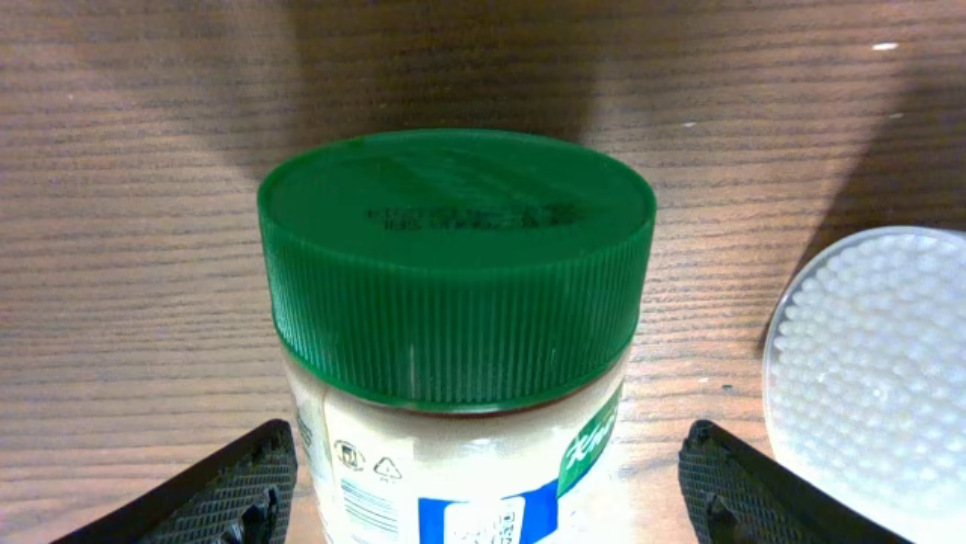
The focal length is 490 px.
Compared with panning right, does panning the camera left carry less or more chance of the adjacent white tub located at (x=885, y=377) blocking the middle of the view?
Less
Suppose the arm on whichever side of the frame is closer handles the adjacent white tub located at (x=885, y=377). Is that the left-side arm?
No
